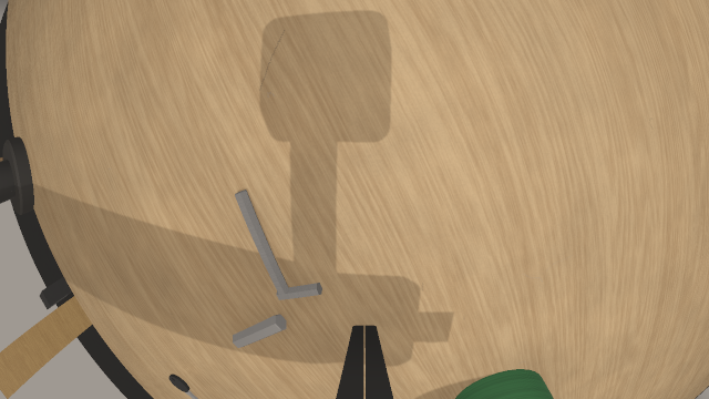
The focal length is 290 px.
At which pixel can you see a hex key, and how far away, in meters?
(269, 255), 0.121 meters

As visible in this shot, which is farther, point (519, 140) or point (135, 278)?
point (135, 278)

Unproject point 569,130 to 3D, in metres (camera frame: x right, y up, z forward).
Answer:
(0.085, 0.027, 0.088)

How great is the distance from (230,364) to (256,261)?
0.097 m

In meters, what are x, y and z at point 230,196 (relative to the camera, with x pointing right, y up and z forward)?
(-0.056, 0.001, 0.121)

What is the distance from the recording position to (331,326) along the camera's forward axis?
133 millimetres

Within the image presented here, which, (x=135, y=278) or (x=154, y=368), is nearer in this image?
(x=135, y=278)

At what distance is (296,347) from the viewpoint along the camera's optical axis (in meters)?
0.143

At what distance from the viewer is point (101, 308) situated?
187 mm

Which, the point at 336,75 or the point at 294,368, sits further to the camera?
the point at 294,368

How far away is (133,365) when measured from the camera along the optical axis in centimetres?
20.9

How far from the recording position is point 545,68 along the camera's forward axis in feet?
0.275

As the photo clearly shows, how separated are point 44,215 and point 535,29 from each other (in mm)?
414

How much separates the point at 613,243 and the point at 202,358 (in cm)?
26.5

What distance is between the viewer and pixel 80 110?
0.124 meters

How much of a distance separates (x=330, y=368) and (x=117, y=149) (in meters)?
0.179

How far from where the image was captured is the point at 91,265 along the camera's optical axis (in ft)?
0.551

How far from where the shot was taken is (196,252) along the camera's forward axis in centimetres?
13.4
